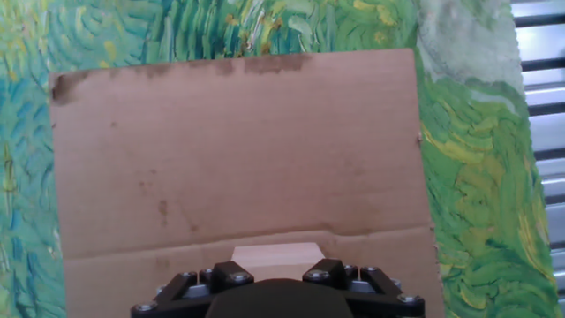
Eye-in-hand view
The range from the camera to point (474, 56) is 346 mm.
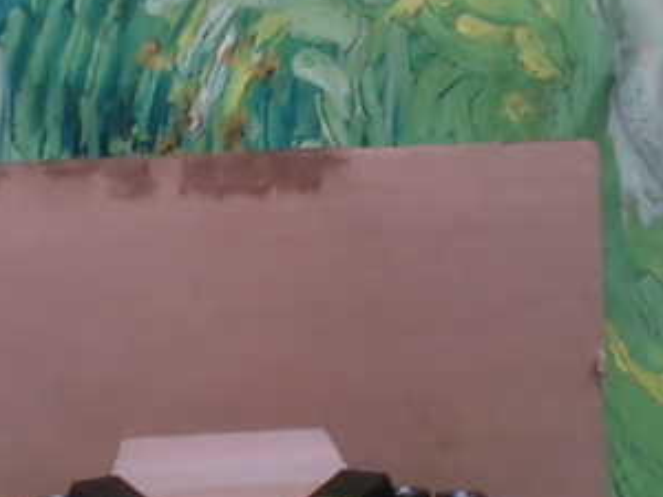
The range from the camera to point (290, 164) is 325 mm.
